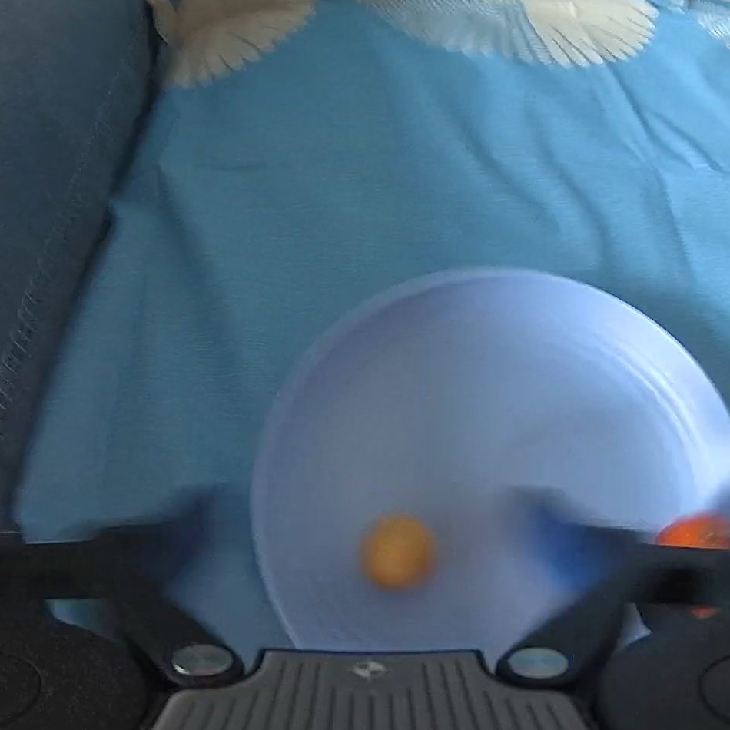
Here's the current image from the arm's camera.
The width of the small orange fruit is 0.028 m.
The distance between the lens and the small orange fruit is 0.200 m.
